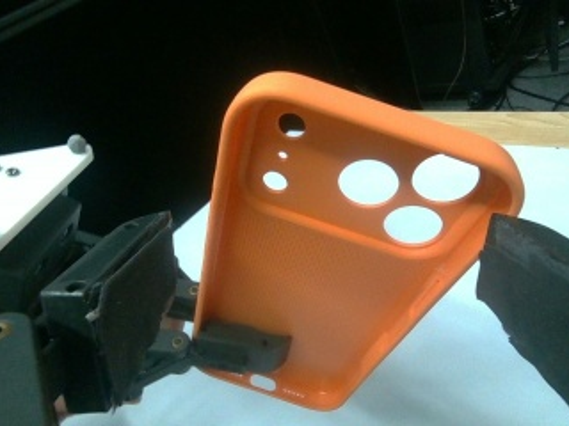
Between pixel (32, 121) and pixel (392, 249), which is further from where the shot was taken?
=> pixel (32, 121)
the camera and pixel (393, 75) more than 850 mm apart?
=> Yes
how far away is pixel (456, 206) from the camera in this shot
Measure in millimeters.
=> 105
Please verify whether the lens is less than 100 mm from pixel (376, 318).
=> No
What's the straight distance from pixel (32, 121) over to pixel (292, 311), in millimeters?
=> 1053
